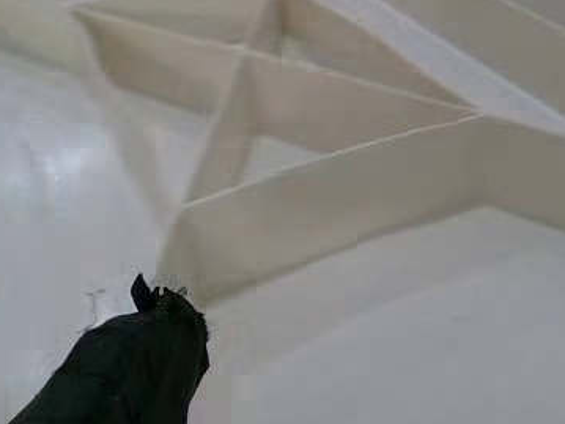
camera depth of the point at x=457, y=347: 171 millimeters
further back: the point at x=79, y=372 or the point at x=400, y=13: the point at x=400, y=13
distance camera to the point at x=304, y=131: 245 millimeters
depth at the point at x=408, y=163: 202 millimeters
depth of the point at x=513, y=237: 204 millimeters
